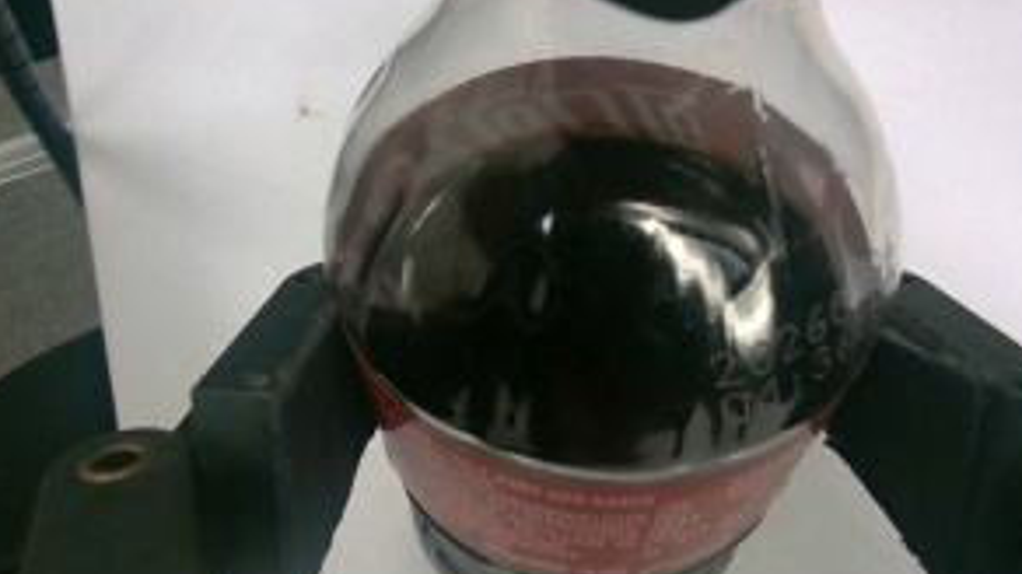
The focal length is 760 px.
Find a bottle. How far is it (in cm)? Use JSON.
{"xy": [614, 225], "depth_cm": 6.7}
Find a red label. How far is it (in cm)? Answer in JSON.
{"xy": [575, 530], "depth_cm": 7.9}
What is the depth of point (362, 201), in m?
0.08
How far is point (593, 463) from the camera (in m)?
0.07
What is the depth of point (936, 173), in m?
0.24
